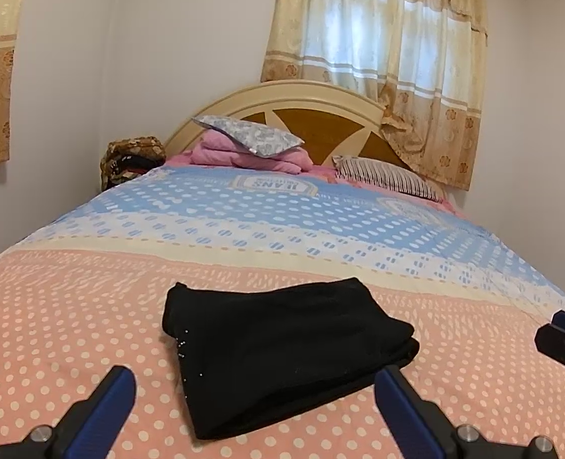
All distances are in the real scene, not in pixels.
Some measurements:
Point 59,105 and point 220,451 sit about 1.83 meters from each other.
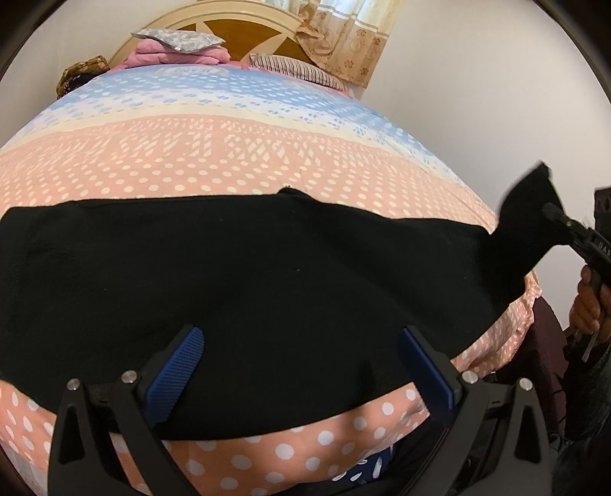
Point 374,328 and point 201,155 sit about 0.24 meters from each other.
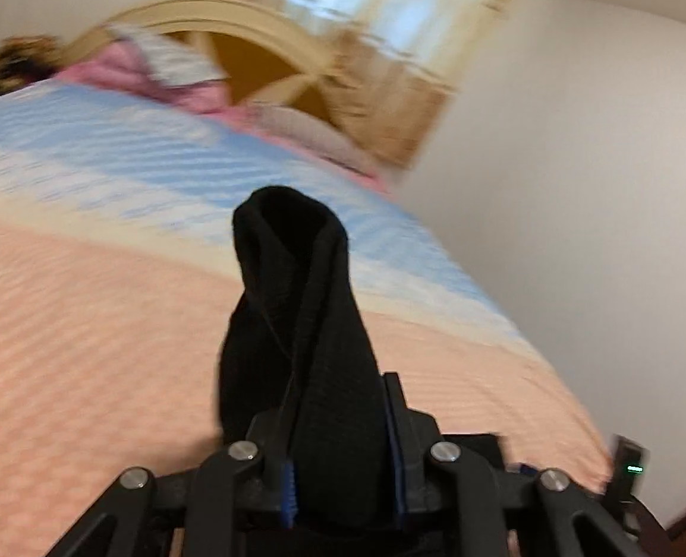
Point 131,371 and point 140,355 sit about 0.02 meters from each other.
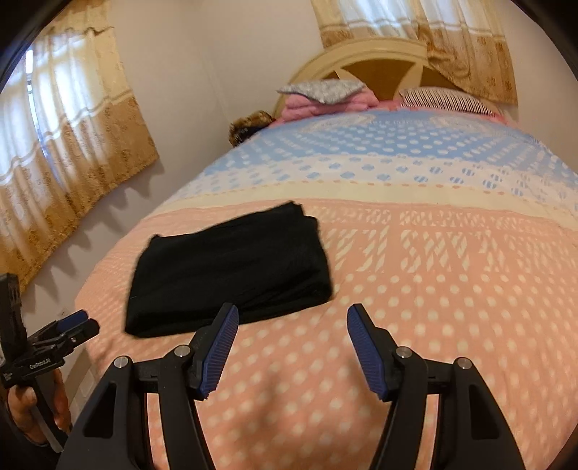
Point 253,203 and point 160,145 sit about 1.41 meters from each other.
